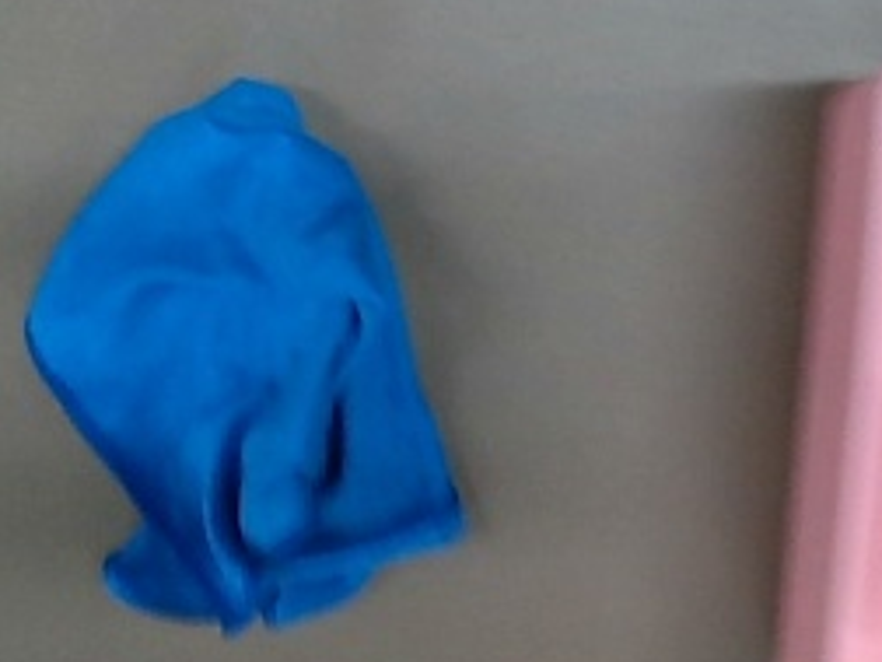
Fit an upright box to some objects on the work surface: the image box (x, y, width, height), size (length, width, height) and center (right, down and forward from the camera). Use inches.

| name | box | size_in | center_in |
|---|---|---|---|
| blue cloth | [24, 81, 442, 553] | [7.0, 4.9, 1.5] | [-2.8, 0.6, 17.9] |

